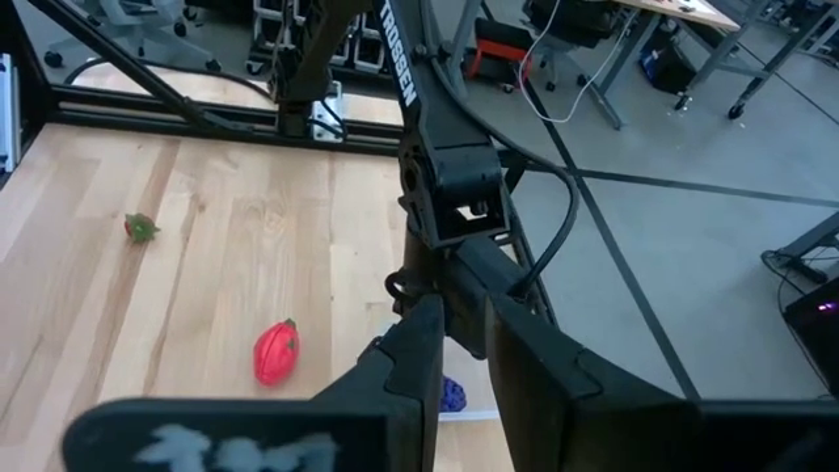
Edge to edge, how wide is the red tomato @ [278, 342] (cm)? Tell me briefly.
The estimated width of the red tomato @ [278, 342] is 4.6 cm.

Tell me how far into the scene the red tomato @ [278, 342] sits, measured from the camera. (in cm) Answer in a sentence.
Seen from the camera, the red tomato @ [278, 342] lies at a depth of 46.8 cm.

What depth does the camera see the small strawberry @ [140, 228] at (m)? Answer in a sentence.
Relative to the camera, the small strawberry @ [140, 228] sits at a depth of 0.532 m.

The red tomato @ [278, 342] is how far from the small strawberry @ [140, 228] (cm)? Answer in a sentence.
The direct distance between the small strawberry @ [140, 228] and the red tomato @ [278, 342] works out to 24.3 cm.

